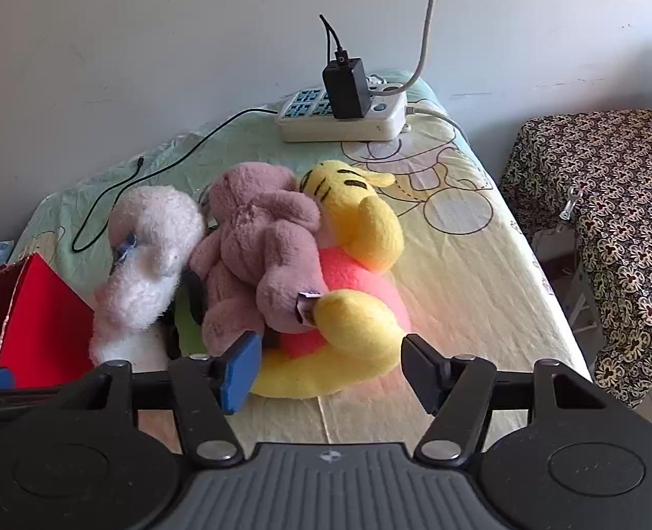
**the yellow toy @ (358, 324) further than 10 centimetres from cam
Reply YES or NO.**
YES

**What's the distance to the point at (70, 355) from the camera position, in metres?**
approximately 0.275 metres

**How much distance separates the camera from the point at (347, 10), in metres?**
approximately 0.485 metres

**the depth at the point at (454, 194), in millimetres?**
approximately 369 millimetres

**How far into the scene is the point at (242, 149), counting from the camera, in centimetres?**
approximately 51.8 centimetres

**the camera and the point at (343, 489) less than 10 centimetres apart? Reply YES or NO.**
YES

